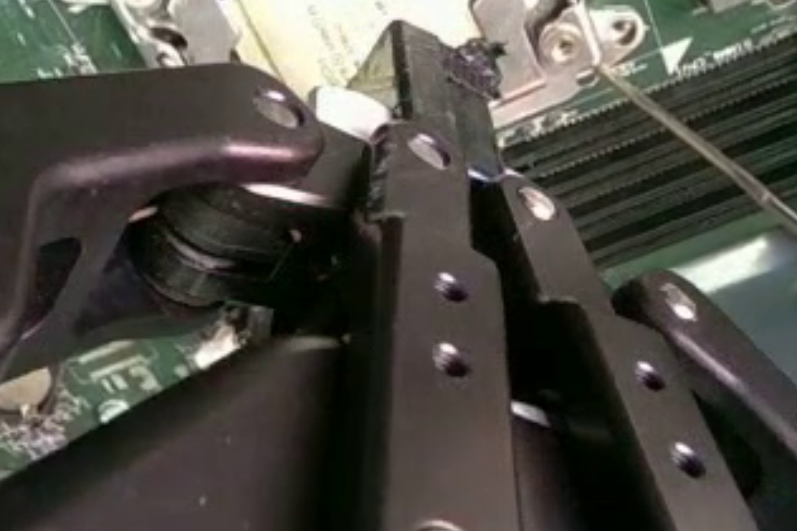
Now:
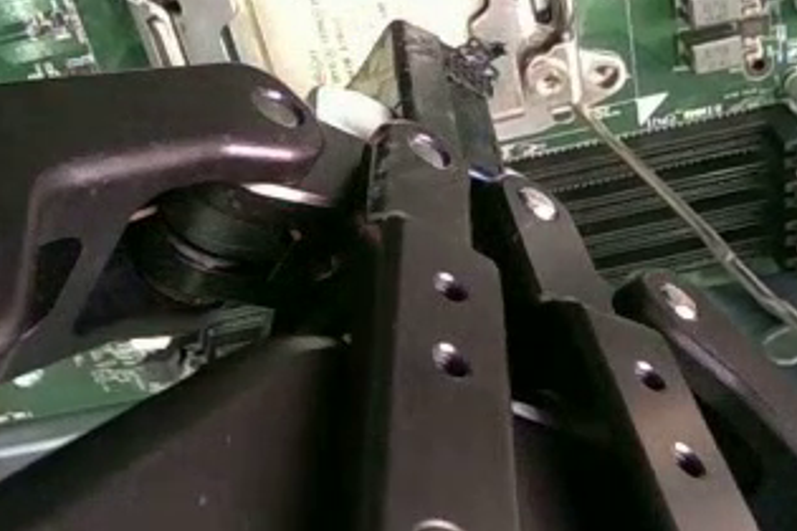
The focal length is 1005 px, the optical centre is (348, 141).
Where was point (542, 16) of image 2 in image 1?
out of view
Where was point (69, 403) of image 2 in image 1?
hidden
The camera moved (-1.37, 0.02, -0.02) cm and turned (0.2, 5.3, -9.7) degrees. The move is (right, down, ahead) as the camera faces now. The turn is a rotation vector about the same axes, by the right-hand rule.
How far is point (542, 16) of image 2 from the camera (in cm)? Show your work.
In image 1: out of view, so can't triangulate
Estimated depth ≈ 19.8 cm
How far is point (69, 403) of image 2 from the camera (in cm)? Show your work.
In image 1: hidden, so can't triangulate
Estimated depth ≈ 25.0 cm
